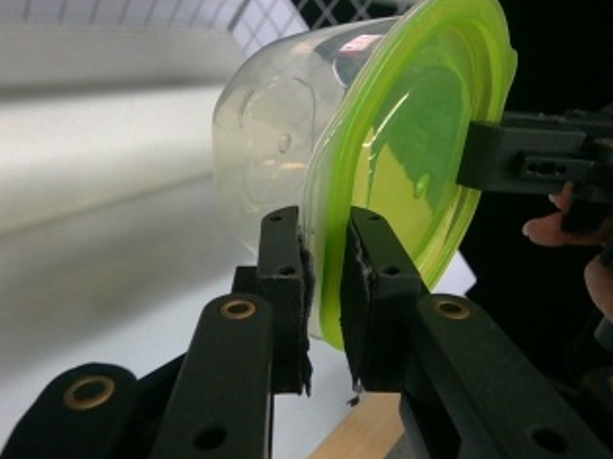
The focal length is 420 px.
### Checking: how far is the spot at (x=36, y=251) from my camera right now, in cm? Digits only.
24.3

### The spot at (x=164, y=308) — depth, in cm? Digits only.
27.9

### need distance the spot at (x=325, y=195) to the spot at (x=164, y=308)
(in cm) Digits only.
21.5

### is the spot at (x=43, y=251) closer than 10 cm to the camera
no

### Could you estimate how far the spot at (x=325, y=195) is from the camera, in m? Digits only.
0.099

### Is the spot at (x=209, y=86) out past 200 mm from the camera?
yes

